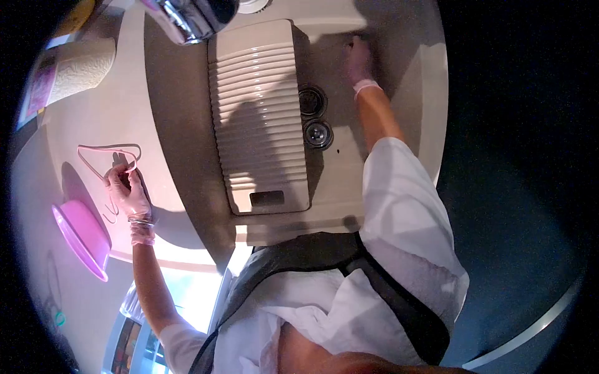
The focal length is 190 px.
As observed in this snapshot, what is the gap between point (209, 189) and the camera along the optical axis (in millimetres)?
352

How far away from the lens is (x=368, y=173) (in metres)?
0.242

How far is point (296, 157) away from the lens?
0.404 meters

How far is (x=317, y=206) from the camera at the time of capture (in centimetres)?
47.1

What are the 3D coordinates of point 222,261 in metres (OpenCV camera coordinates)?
(-0.188, 0.164, 0.381)

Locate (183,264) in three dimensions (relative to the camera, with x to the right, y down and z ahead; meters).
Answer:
(-0.274, 0.171, 0.340)

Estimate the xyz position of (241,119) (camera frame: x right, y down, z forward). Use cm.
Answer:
(-13.8, -14.8, 37.6)

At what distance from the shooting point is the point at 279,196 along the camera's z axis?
17.07 inches

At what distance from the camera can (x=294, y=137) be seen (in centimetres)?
38.9

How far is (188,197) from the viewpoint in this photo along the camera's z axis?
288mm

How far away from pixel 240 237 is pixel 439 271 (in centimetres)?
42.1

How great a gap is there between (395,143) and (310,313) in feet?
0.762

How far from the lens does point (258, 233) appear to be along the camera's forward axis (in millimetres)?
438

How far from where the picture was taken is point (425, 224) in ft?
0.489
